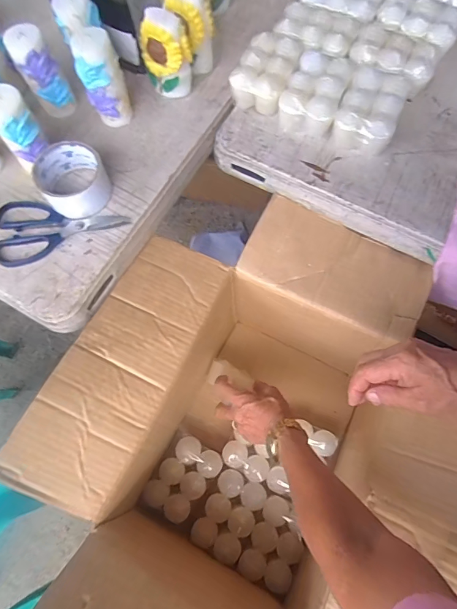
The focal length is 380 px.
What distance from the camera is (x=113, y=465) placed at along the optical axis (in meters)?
0.44

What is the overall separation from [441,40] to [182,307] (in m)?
0.51

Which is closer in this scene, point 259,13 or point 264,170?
point 264,170

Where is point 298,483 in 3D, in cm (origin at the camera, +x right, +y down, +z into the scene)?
(6.8, 17.4, 37.4)

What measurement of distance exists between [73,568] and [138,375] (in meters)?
0.20

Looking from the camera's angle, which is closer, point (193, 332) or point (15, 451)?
point (15, 451)

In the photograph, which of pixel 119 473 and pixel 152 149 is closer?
pixel 119 473

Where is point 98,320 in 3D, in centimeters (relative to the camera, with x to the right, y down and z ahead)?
(-16.5, 2.1, 48.8)

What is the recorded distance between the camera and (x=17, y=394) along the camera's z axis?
118.9cm

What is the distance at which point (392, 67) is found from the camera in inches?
20.23

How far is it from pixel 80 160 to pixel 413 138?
0.45m

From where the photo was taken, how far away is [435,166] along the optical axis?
0.51m

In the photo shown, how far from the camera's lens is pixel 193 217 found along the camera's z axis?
1.37 m

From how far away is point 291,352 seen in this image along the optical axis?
696 millimetres

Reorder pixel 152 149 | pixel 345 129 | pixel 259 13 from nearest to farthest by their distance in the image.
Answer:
pixel 345 129
pixel 152 149
pixel 259 13

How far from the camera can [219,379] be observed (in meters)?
0.57

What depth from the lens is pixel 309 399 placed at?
25.85 inches

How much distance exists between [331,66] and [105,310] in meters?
0.45

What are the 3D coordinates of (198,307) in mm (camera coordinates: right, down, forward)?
(-41, 5, 517)

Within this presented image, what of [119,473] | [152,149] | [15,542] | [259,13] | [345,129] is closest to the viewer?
[119,473]

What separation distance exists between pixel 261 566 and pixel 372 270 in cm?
44.4

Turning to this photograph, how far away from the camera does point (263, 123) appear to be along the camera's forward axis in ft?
1.81

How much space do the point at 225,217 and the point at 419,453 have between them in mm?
1080
